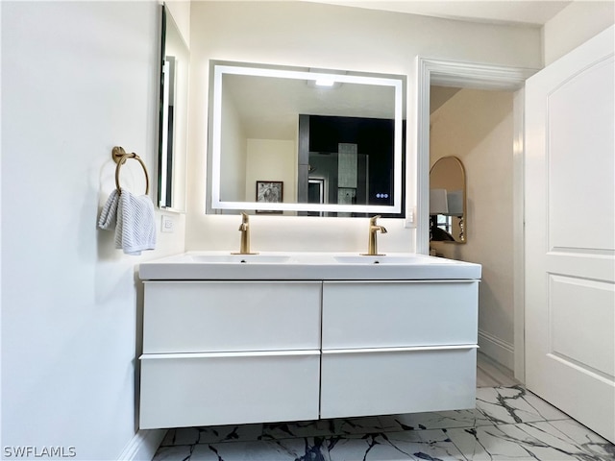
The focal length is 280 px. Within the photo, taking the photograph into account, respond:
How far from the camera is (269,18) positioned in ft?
5.30

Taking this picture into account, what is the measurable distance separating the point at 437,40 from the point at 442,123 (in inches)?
48.7

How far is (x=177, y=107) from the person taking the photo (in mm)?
1378

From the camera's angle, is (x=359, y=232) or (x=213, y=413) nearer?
(x=213, y=413)

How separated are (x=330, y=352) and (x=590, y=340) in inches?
52.3

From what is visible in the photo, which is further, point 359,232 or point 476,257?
point 476,257

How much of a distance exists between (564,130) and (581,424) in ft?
4.91

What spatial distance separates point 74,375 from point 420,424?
1448 millimetres

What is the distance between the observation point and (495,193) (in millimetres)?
2133

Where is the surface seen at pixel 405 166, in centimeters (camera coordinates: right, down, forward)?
(59, -38, 171)

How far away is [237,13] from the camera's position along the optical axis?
159 cm

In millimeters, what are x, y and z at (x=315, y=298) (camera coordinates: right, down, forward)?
(31, 260, 1093)

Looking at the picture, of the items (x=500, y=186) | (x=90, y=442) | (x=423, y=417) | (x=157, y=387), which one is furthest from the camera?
(x=500, y=186)

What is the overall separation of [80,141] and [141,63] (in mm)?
505

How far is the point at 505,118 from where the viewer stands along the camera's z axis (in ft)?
6.76

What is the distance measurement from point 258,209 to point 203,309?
0.70 meters

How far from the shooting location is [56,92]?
67cm

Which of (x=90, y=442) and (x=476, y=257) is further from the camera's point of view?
(x=476, y=257)

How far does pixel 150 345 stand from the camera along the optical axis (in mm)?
1014

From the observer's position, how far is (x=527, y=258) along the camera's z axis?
1762mm

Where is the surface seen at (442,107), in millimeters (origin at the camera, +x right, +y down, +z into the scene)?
(1356, -1240, 2859)

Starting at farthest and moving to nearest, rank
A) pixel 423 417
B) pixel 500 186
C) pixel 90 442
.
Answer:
pixel 500 186 > pixel 423 417 > pixel 90 442

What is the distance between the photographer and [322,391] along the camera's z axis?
1092 millimetres
